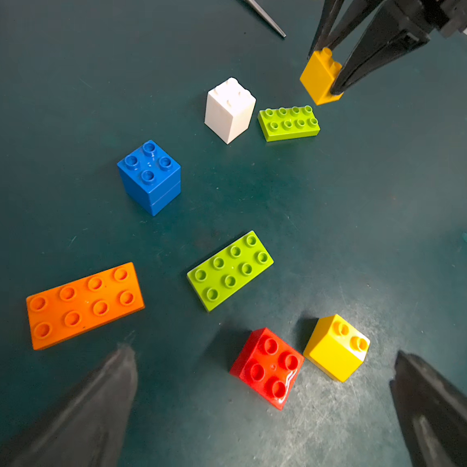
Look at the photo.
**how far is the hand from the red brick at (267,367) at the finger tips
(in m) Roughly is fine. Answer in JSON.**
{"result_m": 0.08}

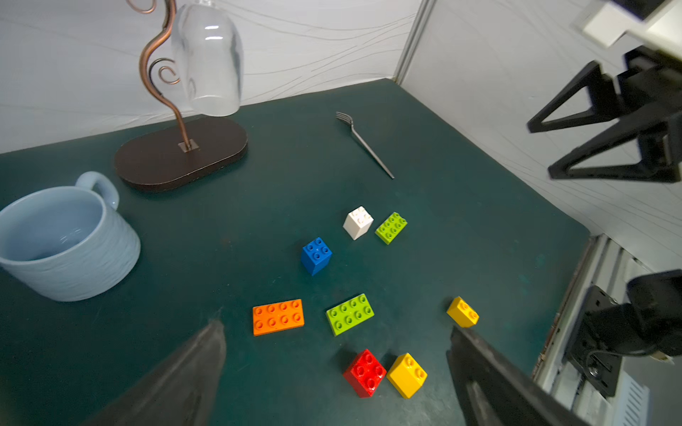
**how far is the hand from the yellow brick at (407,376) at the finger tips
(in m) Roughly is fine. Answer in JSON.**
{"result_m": 0.25}

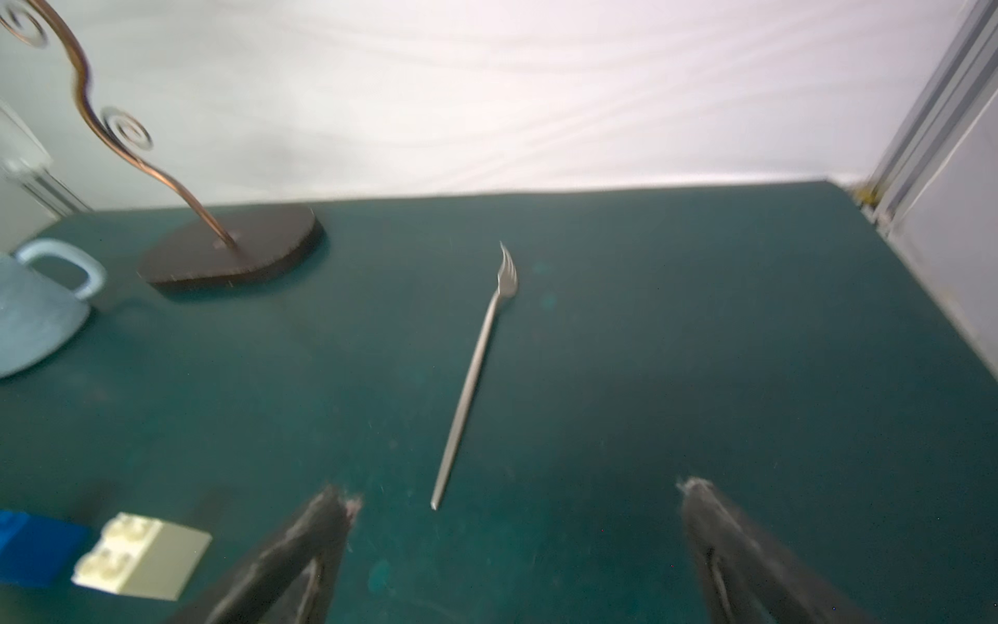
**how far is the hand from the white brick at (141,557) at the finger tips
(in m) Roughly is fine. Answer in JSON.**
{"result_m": 0.26}

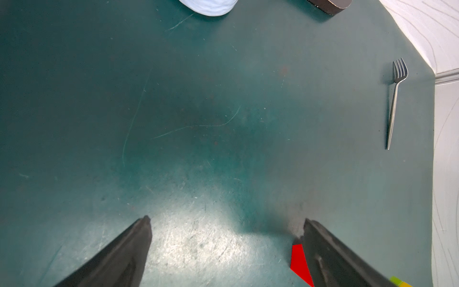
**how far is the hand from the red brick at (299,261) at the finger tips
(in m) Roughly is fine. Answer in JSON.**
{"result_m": 0.20}

